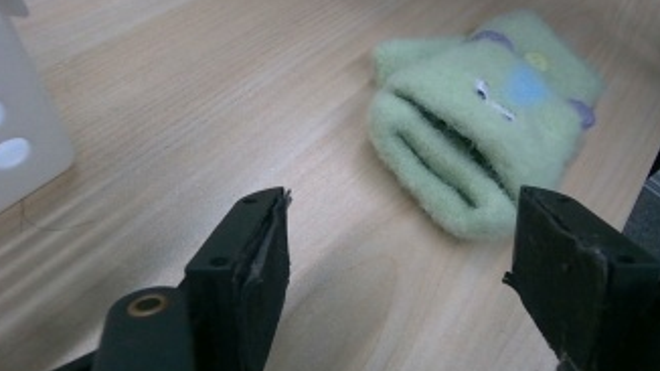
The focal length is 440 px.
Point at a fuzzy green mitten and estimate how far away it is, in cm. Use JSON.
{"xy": [480, 116], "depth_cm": 14.3}
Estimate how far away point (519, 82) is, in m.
0.166
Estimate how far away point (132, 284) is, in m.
0.120
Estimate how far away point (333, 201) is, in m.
0.148
